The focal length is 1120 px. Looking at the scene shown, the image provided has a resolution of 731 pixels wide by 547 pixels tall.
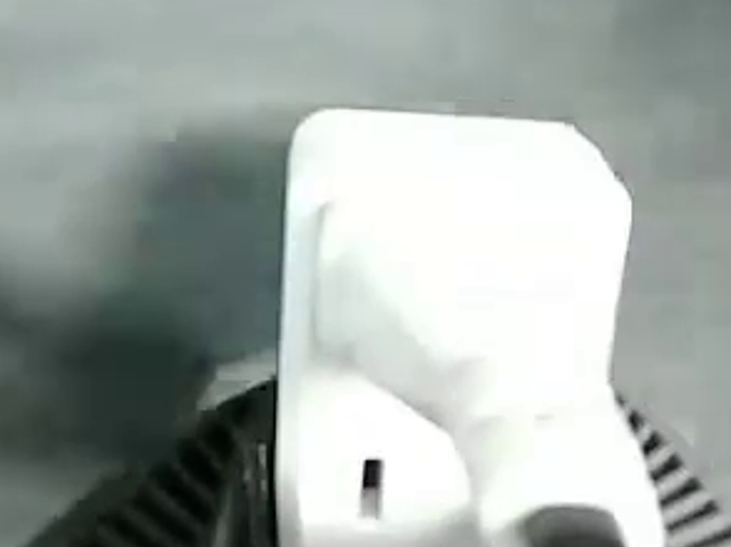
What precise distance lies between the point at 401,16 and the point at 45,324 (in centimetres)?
6.5

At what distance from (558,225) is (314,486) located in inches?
1.42

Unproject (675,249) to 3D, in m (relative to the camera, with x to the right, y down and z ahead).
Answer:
(0.041, -0.003, 0.147)

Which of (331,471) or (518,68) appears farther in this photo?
(518,68)

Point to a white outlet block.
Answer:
(451, 317)

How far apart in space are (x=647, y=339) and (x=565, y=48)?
0.043 m

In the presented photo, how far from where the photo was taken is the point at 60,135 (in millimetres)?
143

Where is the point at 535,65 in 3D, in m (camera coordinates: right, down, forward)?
(0.021, -0.025, 0.137)

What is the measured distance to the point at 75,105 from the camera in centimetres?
14.1

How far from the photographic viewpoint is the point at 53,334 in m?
0.156

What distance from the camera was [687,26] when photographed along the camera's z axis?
0.134 m

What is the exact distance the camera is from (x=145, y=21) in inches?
5.33

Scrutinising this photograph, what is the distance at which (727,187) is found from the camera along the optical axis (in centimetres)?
14.3

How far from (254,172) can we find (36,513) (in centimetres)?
6.6

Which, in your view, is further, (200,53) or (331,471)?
(200,53)

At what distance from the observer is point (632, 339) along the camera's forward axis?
6.03 inches

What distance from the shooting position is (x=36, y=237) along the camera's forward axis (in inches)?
5.88

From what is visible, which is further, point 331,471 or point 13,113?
point 13,113
